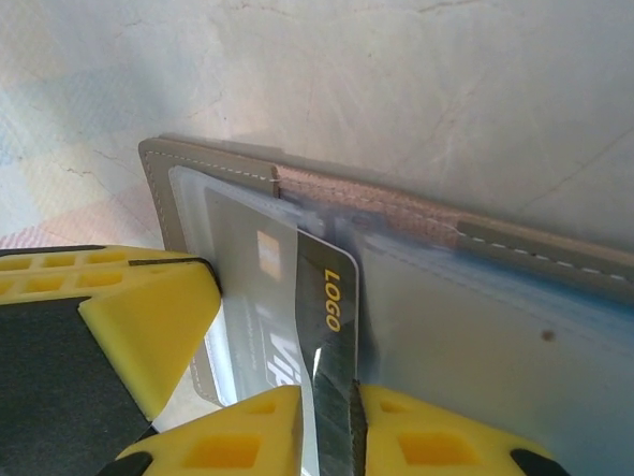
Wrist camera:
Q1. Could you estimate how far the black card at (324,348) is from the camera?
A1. roughly 102 millimeters

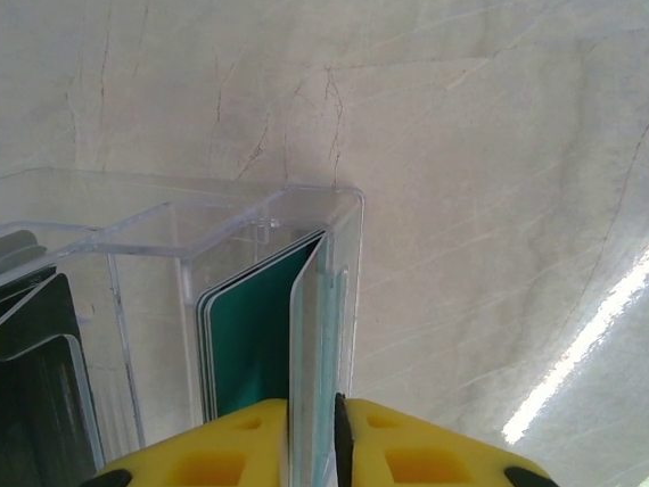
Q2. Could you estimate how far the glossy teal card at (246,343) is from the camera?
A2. roughly 90 millimeters

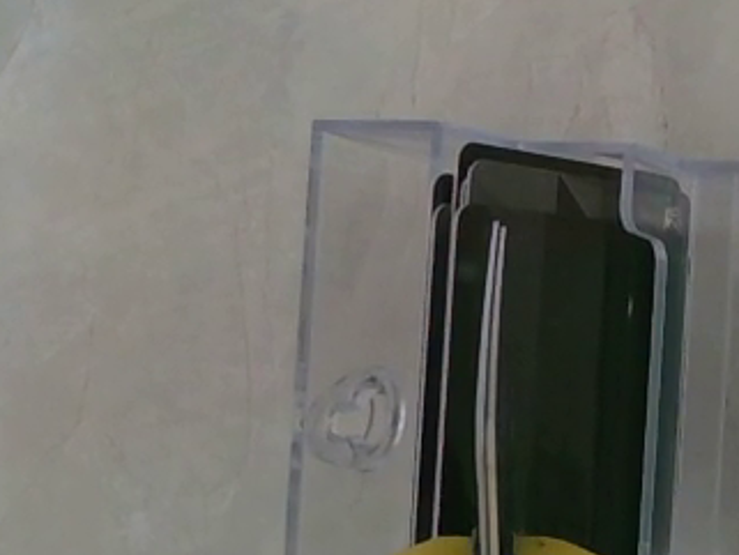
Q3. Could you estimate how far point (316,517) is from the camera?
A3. roughly 265 millimeters

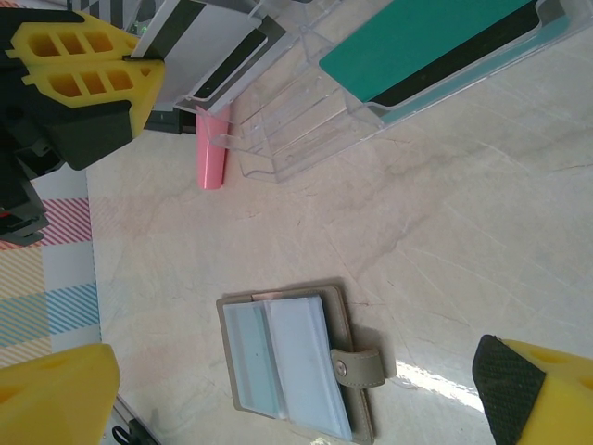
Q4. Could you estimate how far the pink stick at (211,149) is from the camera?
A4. roughly 309 millimeters

